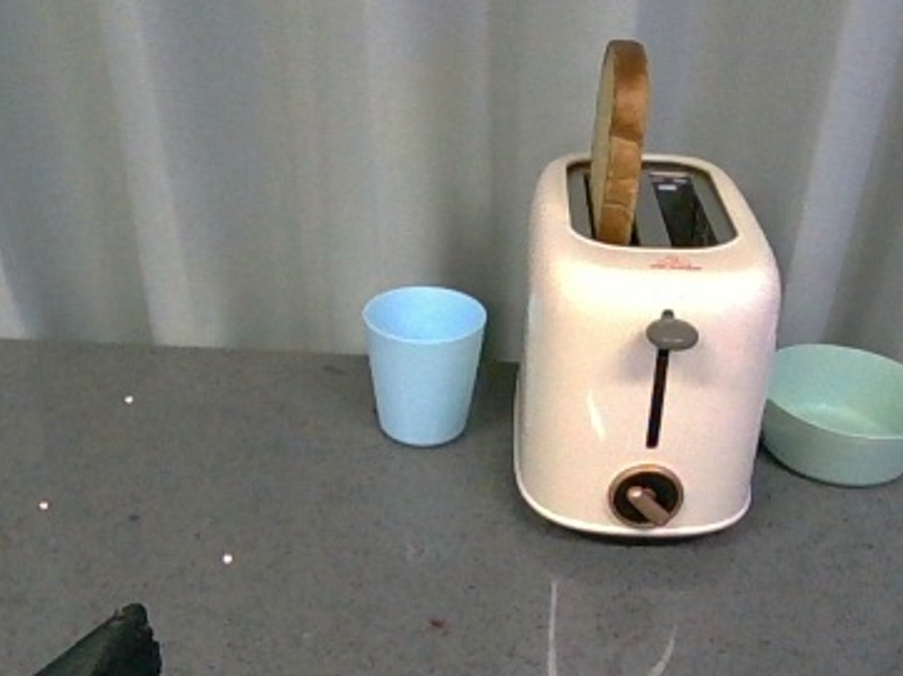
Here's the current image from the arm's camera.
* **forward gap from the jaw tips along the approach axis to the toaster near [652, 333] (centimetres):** 35.4
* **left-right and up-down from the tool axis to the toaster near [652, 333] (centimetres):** right: 7.5, then down: 12.5
